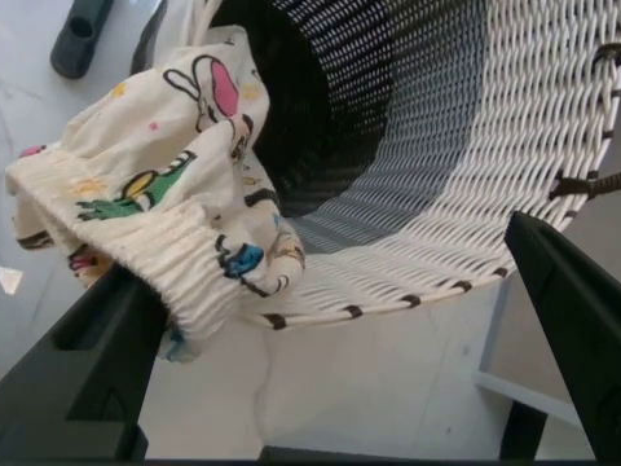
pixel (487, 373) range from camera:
102.7 cm
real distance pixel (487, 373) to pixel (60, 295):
93.9 cm
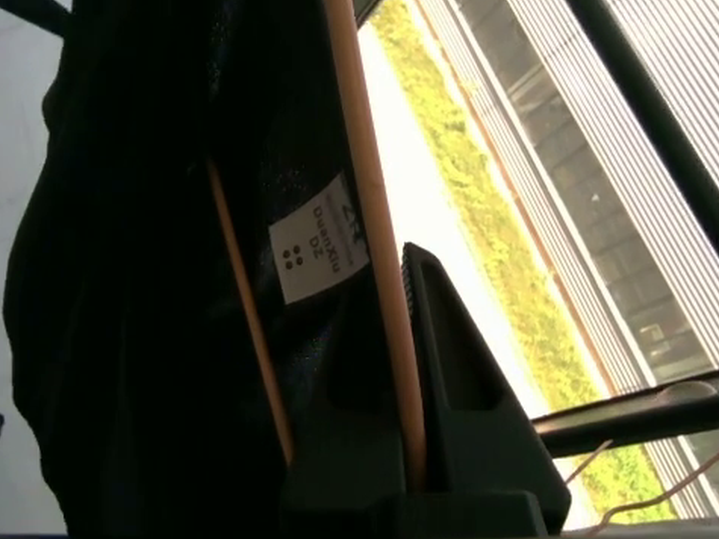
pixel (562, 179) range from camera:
211.2 cm
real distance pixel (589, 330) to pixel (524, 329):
26.4 cm
